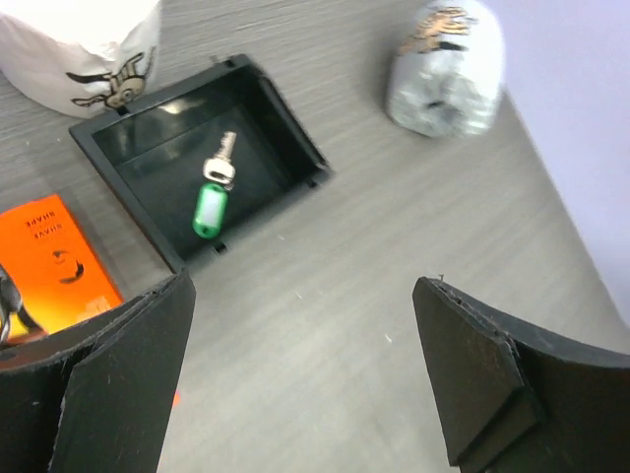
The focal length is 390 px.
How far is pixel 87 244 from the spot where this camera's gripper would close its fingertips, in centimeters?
21.0

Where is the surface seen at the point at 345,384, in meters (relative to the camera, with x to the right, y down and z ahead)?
(0.028, 0.140, 0.369)

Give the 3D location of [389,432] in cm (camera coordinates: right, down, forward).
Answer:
(7.2, 19.1, 37.9)

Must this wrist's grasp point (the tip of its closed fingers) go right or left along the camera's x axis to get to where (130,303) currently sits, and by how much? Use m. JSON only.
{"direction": "left", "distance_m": 0.050}

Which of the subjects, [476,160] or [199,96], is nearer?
[199,96]

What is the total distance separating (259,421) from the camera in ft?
1.083

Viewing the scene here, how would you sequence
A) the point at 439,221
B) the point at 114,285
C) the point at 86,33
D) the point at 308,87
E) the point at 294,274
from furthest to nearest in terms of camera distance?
the point at 439,221
the point at 308,87
the point at 294,274
the point at 114,285
the point at 86,33

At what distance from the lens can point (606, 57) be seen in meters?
0.475

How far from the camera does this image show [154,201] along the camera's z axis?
328 millimetres

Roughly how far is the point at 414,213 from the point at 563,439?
0.389 meters

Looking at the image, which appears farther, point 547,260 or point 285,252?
point 547,260

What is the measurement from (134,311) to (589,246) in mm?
670

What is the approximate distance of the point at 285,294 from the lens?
36.2cm

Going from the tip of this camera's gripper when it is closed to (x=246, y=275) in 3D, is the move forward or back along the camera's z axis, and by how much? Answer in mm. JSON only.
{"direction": "forward", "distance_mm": 200}

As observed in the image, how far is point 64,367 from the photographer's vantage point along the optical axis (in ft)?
0.227

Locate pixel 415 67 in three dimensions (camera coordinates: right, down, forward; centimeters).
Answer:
(10.1, -17.3, 38.8)

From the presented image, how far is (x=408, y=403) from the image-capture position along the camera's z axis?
394mm

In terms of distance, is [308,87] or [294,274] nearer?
[294,274]

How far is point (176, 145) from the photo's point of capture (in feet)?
1.129

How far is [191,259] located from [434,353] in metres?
0.179

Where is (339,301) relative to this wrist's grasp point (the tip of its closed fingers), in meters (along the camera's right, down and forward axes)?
(0.026, 0.044, 0.234)

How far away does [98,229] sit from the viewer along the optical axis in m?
0.307

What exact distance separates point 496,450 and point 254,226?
21.7cm

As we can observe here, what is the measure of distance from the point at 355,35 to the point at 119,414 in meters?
0.475

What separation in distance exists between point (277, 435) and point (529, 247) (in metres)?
0.401

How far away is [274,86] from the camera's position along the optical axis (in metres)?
0.349

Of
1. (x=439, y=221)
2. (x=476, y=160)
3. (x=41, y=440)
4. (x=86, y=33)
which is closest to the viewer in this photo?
(x=41, y=440)
